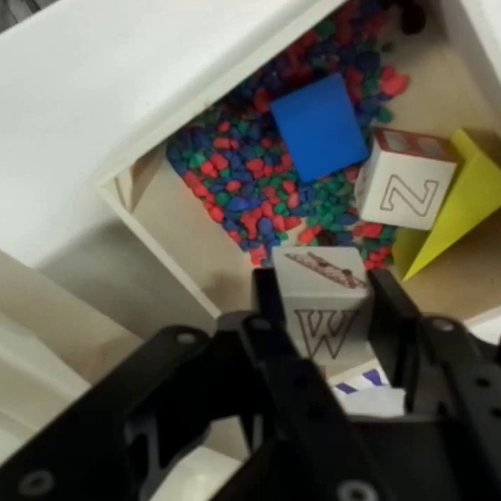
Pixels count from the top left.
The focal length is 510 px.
What's the blue block seen at (321, 129)'s width? Tell me briefly. Looks like 29 mm.
What's the distance to the yellow wedge seen at (458, 209) from the camera position? Tell me briefly. Approximately 204 mm.
How far is the blue block seen at (321, 129) away from the yellow wedge seen at (458, 209)? Answer in a sentence. It comes to 64 mm.
Quick one: the blue block seen at (321, 129) or the pale letter cube seen at (325, 331), which is farther out from the camera? Answer in a sentence. The blue block is more distant.
